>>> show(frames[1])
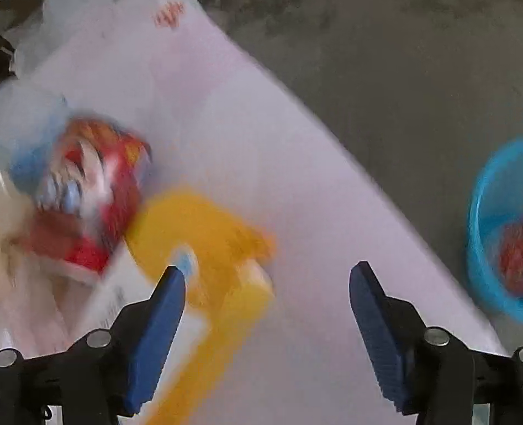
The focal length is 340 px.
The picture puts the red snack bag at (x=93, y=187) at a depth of 161 mm.
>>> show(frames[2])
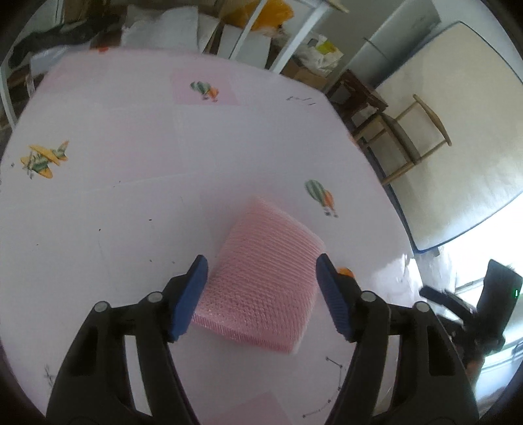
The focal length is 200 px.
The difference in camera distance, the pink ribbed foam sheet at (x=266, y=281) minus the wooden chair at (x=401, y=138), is -810 mm.
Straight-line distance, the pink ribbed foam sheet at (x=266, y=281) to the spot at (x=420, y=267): 1727 mm.
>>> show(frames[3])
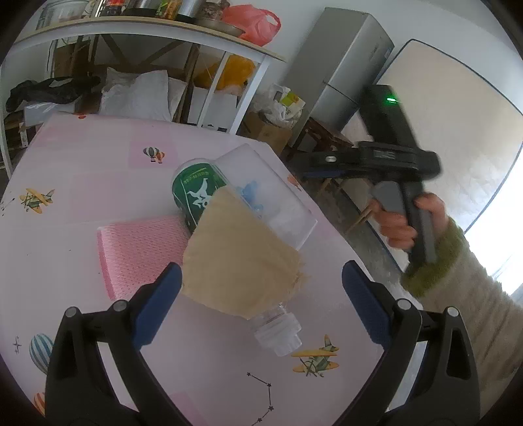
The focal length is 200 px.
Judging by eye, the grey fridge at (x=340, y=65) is 1278 mm from the camera.
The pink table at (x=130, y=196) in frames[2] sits 124 mm from the camera.
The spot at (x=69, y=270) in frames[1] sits 154 mm from the camera.
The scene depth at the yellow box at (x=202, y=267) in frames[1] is 146 mm.
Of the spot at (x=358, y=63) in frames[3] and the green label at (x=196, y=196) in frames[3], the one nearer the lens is the green label at (x=196, y=196) in frames[3].
